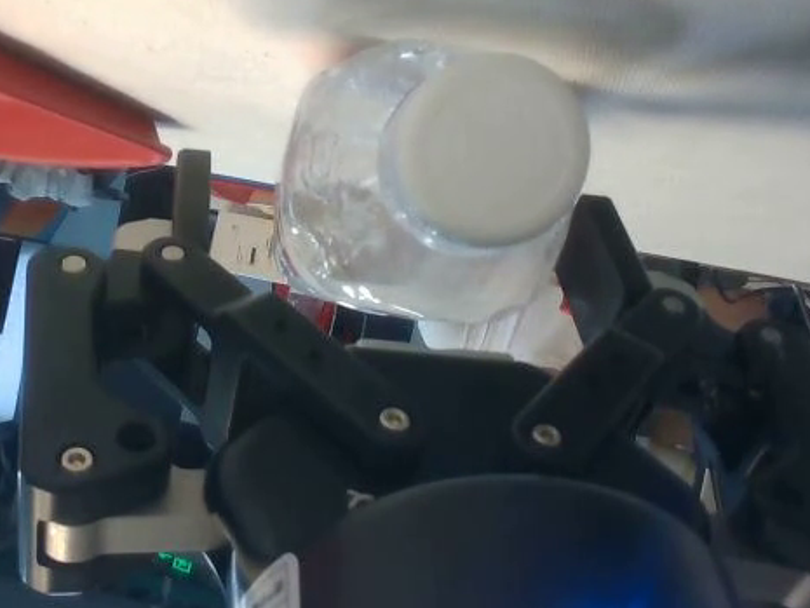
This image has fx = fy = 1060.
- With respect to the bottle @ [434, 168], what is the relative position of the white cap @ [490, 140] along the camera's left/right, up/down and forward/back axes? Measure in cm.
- Right 0.8 centimeters, then up 0.4 centimeters, then back 0.4 centimeters
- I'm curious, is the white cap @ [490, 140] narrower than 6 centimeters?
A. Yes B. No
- A. Yes
